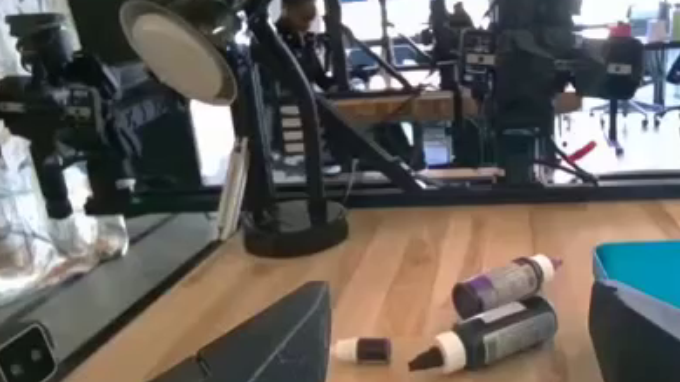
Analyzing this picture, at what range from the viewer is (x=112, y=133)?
2.709 feet

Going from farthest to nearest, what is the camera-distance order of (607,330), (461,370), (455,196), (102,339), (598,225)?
(455,196)
(598,225)
(102,339)
(461,370)
(607,330)

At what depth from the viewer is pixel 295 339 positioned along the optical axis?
3.34 inches

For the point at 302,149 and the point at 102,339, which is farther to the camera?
the point at 302,149

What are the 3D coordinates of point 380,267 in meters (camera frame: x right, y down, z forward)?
(0.044, 0.080, 0.594)

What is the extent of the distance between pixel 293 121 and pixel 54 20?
0.314 metres

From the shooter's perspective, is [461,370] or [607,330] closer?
[607,330]

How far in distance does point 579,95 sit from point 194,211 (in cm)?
56.9

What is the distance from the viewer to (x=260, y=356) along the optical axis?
0.249ft

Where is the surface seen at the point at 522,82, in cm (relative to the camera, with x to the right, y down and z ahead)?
(18.3, -10.8, 55.6)

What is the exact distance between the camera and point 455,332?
0.401 metres

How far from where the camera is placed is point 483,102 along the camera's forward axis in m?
0.569

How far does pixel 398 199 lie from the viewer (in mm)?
797

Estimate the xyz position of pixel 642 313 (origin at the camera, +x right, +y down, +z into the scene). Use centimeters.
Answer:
(4.6, 1.9, 8.1)

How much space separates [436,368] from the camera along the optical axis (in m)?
0.406

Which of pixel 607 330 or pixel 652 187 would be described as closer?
pixel 607 330

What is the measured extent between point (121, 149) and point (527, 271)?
61.6 centimetres

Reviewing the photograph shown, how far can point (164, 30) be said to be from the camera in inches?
21.95

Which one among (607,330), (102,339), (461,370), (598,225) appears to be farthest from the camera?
(598,225)

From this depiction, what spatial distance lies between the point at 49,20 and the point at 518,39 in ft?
1.849

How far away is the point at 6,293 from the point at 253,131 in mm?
2804

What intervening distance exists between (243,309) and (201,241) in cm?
22.6

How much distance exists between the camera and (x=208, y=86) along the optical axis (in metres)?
0.590
